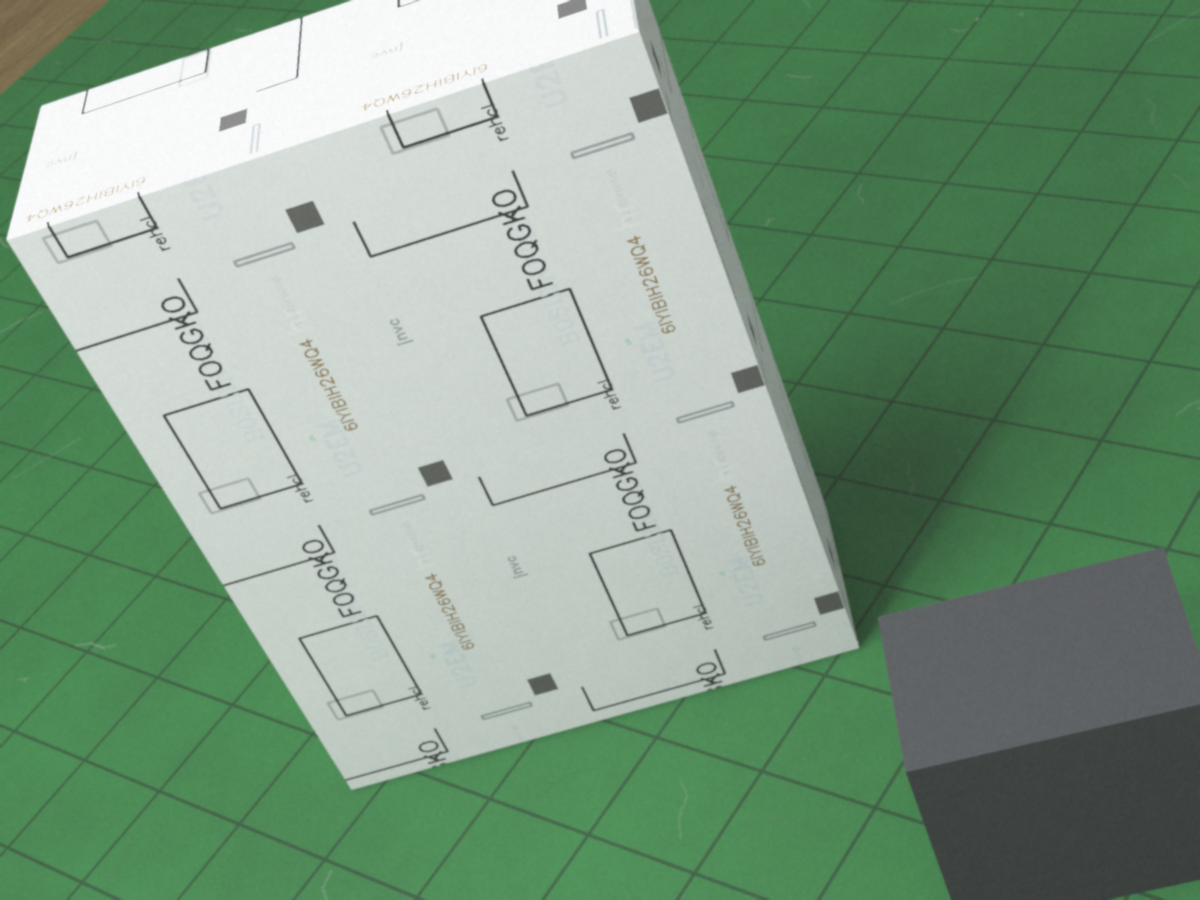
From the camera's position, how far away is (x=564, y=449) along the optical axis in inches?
21.20

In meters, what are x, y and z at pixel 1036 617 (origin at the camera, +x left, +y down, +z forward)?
(-0.104, 0.040, 0.497)

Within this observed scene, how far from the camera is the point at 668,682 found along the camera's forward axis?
596 millimetres

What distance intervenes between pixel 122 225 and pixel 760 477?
17.6cm

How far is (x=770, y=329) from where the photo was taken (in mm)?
713

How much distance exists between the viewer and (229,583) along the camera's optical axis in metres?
0.56

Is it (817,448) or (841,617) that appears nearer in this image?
(841,617)

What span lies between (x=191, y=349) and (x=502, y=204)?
0.09 m

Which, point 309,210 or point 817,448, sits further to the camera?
point 817,448

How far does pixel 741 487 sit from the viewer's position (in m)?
0.55

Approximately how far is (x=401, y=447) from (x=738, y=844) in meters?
0.14

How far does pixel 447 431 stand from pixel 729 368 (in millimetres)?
73

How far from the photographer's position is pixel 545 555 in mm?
562

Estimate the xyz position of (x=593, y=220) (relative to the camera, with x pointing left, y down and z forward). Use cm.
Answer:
(0.2, -5.4, 49.4)

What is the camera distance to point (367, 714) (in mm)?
596

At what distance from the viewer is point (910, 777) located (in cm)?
47.7

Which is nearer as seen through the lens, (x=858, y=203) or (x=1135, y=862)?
(x=1135, y=862)

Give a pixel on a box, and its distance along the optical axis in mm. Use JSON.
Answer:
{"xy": [443, 367], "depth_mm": 519}
